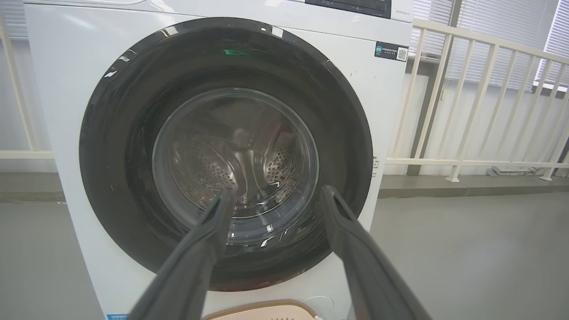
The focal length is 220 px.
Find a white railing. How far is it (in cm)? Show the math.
Location: (457, 161)
Edges: (477, 165), (502, 40)
Size in pixels = √((502 − 477)² + (165 − 40)²) = 127 px
Physical size ≈ 92.5 cm
Depth = focal length × physical size / size in pixels = 220 × 92.5 / 127 = 160.2 cm
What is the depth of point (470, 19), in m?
1.316
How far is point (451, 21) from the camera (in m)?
1.318
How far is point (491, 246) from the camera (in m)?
1.078
